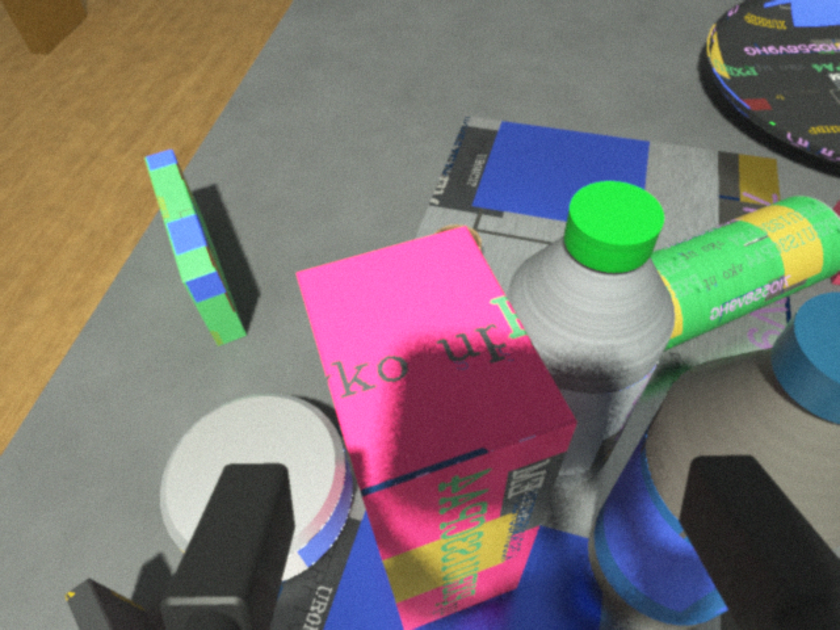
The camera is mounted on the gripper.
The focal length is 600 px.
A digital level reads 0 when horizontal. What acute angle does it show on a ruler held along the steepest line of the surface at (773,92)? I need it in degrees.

0

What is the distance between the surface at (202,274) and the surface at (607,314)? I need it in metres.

0.212

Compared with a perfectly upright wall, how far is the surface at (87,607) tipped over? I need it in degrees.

90

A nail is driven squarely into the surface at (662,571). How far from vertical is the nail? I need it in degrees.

90

